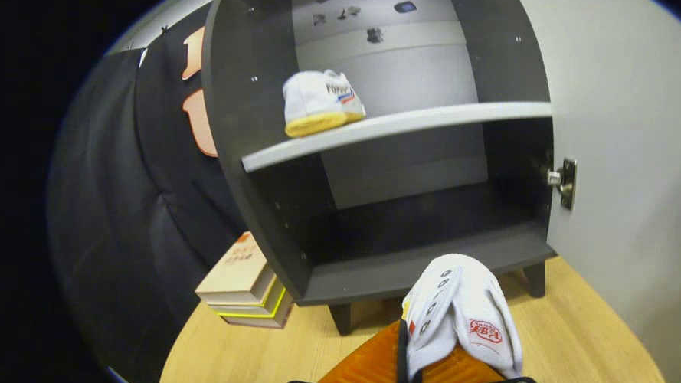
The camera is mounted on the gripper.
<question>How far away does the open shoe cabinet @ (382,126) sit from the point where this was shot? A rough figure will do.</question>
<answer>0.21 metres</answer>
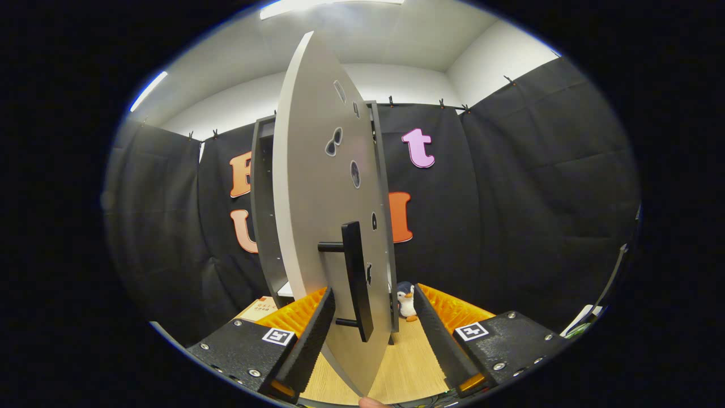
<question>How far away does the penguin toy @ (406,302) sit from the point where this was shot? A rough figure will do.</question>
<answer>0.65 metres</answer>
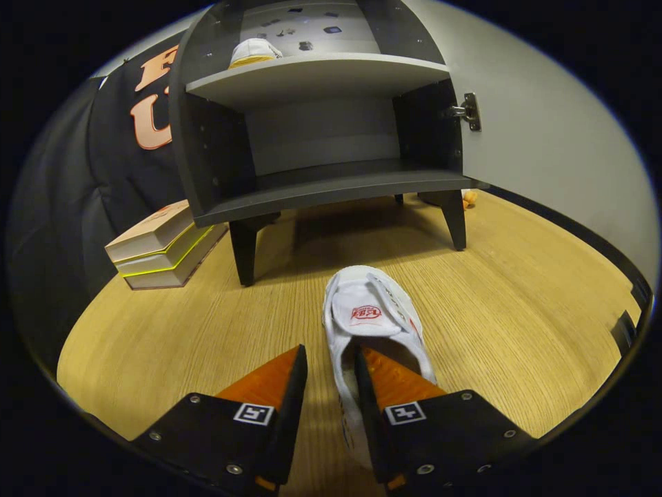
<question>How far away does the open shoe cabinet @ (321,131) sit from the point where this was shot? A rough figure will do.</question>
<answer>0.42 metres</answer>
